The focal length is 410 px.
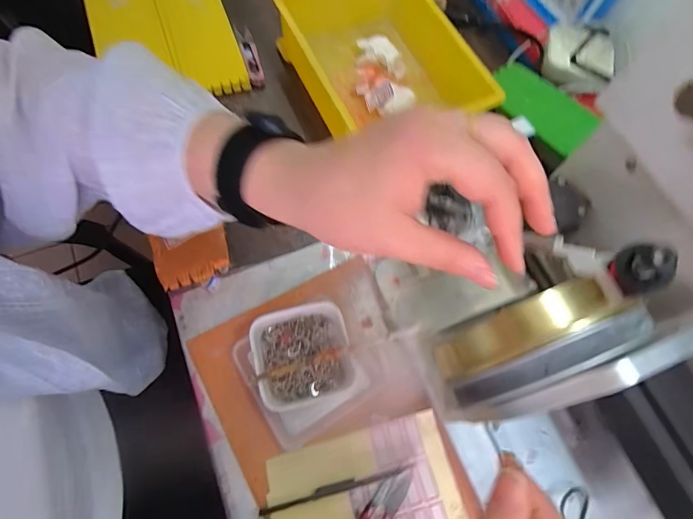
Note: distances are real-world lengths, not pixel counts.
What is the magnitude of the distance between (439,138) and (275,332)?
247 millimetres

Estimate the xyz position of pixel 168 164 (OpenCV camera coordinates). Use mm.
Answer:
(-103, -55, 239)

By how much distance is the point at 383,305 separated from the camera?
1.281 ft

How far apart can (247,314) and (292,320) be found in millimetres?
50

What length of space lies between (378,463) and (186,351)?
197 mm

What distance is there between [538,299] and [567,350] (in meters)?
0.031

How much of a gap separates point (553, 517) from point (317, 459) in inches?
8.23

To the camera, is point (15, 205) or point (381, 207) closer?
point (381, 207)

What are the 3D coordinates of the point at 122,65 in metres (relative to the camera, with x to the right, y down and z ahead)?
(-0.142, -0.123, 0.260)

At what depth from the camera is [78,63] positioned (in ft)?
0.855

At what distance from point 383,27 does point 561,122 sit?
0.883ft

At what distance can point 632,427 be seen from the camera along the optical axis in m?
0.300

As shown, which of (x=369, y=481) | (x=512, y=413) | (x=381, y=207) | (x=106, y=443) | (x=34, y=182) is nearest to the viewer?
(x=381, y=207)

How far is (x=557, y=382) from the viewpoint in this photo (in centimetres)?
20.2

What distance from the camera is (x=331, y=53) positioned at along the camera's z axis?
597mm

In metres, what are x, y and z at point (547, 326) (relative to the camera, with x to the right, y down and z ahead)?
(0.106, 0.035, 0.217)

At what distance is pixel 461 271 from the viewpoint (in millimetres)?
210

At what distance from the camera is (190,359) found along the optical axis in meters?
0.373

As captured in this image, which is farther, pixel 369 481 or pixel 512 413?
pixel 369 481

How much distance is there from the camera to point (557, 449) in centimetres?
35.6

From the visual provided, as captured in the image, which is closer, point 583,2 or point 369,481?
point 369,481

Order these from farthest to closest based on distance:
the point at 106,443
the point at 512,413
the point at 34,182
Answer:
the point at 106,443, the point at 34,182, the point at 512,413

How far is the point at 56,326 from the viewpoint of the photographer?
0.305 m
